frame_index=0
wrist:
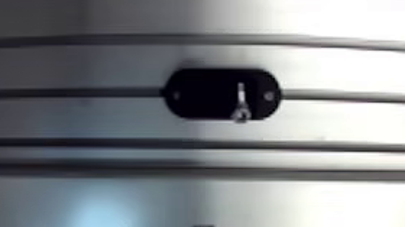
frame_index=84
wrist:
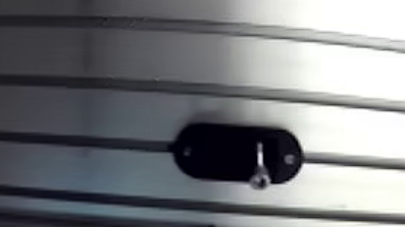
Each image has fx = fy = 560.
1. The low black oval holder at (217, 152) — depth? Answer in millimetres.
about 444 mm
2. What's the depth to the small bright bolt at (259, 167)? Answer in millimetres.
about 411 mm
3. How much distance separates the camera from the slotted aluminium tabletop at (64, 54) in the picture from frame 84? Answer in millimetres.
about 446 mm
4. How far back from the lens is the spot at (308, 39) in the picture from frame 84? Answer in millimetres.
about 437 mm
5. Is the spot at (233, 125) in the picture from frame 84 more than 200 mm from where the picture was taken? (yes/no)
yes
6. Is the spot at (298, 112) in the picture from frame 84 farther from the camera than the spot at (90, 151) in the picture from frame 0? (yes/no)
no
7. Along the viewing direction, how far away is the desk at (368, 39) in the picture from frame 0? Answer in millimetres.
about 489 mm
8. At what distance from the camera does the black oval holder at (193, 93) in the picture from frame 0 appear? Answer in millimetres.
about 497 mm
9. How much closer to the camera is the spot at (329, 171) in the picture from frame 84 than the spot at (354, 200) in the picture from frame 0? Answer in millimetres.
69 mm
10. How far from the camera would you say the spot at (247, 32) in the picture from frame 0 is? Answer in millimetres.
about 490 mm
